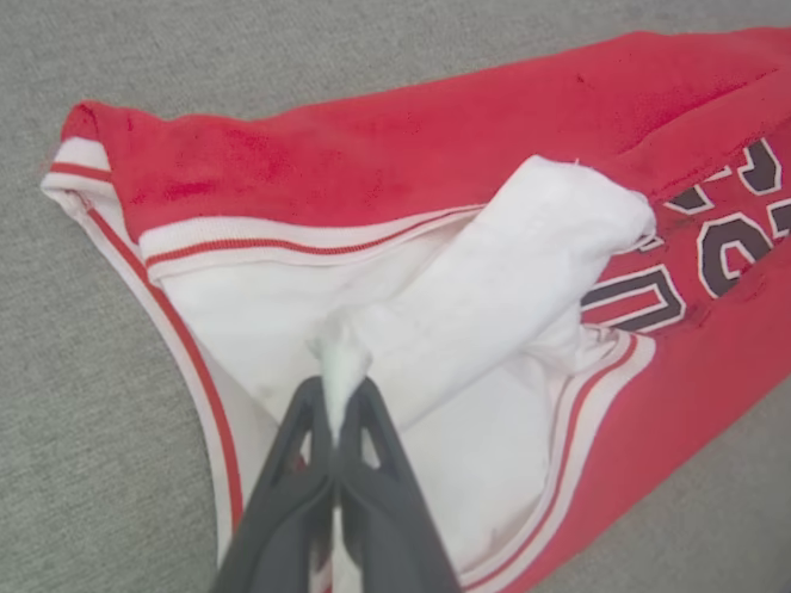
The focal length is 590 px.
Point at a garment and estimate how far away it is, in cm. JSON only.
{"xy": [283, 221], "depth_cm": 20.1}
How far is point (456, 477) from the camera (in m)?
0.19
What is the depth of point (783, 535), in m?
0.25
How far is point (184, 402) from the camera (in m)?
0.19
